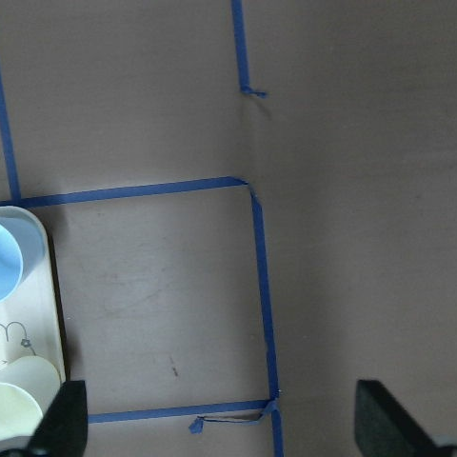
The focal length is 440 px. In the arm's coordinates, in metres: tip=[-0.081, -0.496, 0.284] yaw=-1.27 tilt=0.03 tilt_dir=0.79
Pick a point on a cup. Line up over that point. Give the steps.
Cup: at (5, 408)
Going straight down, the gripper lands at: (209, 261)
Offset right in the image ≈ -0.212 m
Offset up in the image ≈ -0.146 m
Image right, in the arm's axes = (cos(yaw), sin(yaw)) = (cos(-1.27), sin(-1.27)) = (0.296, -0.955)
Image up, in the arm's axes = (-sin(yaw), cos(yaw)) = (0.955, 0.296)
Move = offset right · image right + offset up · image up = -0.212 · (0.296, -0.955) + (-0.146) · (0.955, 0.296) = (-0.202, 0.159) m
New position = tip + move = (-0.081, -0.496) + (-0.202, 0.159) = (-0.283, -0.337) m
Distance to move = √((-0.202)² + 0.159²) = 0.257 m
Already lined up (within 0.02 m)? 0.257 ≥ 0.02, so no
